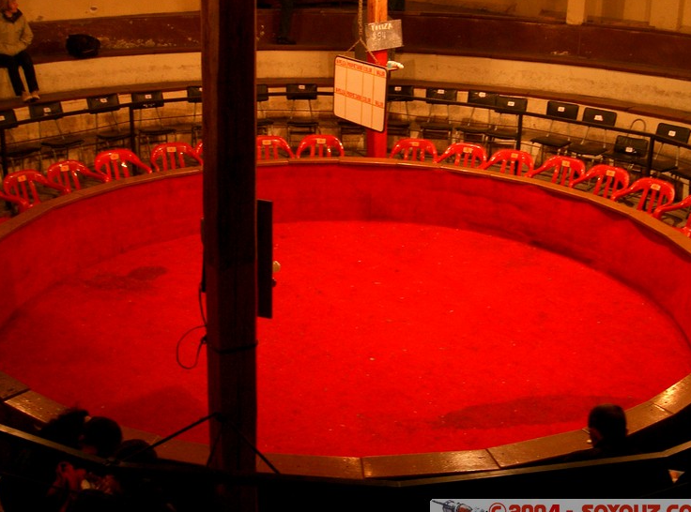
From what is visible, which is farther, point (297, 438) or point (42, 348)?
point (42, 348)

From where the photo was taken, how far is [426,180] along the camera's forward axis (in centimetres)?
984

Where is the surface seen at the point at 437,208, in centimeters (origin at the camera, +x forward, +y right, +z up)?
(989, 101, 52)

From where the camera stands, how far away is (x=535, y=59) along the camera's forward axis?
14033 mm

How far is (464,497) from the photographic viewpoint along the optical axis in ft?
12.9

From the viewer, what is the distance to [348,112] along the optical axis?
8.77 meters

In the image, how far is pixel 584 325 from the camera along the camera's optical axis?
7676 mm

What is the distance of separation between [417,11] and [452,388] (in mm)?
10816

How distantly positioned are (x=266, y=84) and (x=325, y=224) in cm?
476

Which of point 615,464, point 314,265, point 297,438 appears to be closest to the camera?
point 615,464

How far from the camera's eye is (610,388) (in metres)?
6.73

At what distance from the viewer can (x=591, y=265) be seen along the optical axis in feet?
29.1

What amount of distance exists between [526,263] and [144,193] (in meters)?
3.88

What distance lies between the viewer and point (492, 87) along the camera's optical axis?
14119mm

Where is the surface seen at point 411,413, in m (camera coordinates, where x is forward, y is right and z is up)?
(6.37, 0.46, -1.10)

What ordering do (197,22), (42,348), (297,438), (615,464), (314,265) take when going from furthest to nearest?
(197,22), (314,265), (42,348), (297,438), (615,464)

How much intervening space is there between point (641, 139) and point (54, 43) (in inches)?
338

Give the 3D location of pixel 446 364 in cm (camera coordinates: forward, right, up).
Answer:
(700, 78, -83)

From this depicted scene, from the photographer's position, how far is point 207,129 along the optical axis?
13.3 feet

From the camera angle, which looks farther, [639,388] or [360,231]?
[360,231]

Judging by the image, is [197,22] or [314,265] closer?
[314,265]

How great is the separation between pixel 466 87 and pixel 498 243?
5062 mm

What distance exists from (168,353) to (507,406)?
2.64 meters
